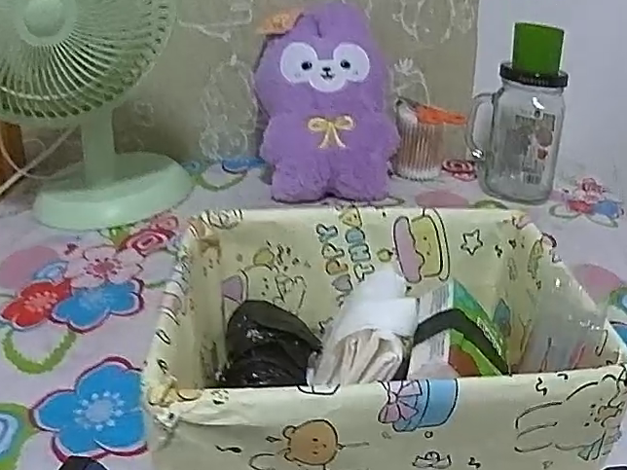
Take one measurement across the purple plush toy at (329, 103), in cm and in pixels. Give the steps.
Actual span ~ 12.2 cm
Edge pixels: (265, 110), (385, 98)
Apparent span = sqrt((385 - 265)**2 + (110 - 98)**2) = 121 px
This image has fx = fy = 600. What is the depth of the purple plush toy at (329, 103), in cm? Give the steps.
Distance = focal length * actual span / apparent span = 600 * 12.2 / 121 = 60.5 cm
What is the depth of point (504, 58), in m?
0.667
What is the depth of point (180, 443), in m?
0.205
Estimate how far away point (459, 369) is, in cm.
24.6
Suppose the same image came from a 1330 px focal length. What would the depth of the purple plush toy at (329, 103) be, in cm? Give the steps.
Distance = focal length * actual span / apparent span = 1330 * 12.2 / 121 = 134.1 cm
